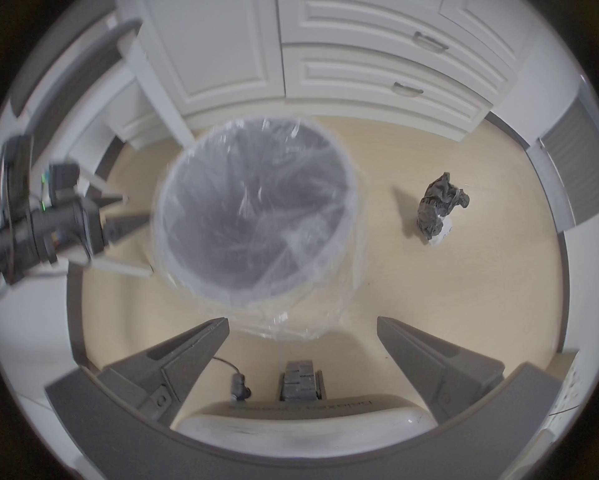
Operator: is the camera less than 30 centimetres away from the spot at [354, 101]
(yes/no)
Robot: No.
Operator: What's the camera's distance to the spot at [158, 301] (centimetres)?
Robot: 35.4 centimetres.
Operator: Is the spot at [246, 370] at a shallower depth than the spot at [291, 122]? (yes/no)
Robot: No.
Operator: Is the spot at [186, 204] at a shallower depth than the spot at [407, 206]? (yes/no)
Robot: Yes.
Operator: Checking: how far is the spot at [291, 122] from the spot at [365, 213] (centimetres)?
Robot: 29.2 centimetres.
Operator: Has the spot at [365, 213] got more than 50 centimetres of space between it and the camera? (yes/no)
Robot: No.
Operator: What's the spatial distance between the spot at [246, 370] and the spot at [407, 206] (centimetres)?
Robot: 59.9 centimetres.
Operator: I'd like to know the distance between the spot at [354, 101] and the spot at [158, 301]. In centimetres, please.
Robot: 88.1 centimetres.
